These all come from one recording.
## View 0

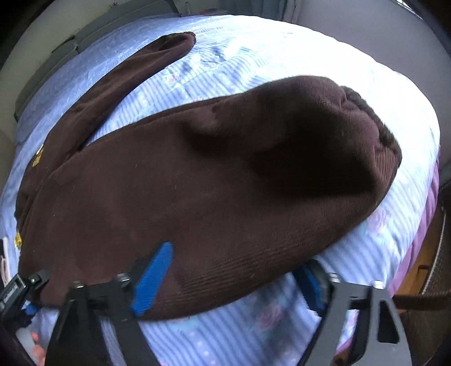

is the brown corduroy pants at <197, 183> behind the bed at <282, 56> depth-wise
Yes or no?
No
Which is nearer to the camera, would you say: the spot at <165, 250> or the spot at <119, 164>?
The spot at <165, 250>
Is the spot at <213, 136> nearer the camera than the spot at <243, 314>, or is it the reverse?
The spot at <243, 314>
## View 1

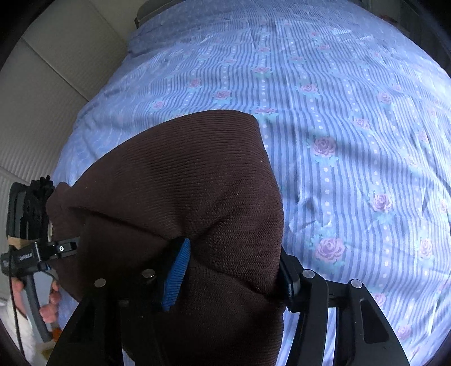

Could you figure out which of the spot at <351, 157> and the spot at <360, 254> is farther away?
The spot at <351, 157>
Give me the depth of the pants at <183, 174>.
10.6 cm
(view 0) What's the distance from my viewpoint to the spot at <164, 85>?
17.7 cm
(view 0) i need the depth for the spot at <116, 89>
18.1 cm
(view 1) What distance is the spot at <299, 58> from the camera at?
17.5 cm
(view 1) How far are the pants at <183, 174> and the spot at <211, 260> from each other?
5.5 cm
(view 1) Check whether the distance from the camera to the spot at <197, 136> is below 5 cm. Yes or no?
No
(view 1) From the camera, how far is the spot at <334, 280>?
9.7 cm
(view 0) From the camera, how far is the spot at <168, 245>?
9.3 cm
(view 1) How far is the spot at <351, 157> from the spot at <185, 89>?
23.1 cm
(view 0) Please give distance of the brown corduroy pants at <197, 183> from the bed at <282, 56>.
21.7 cm
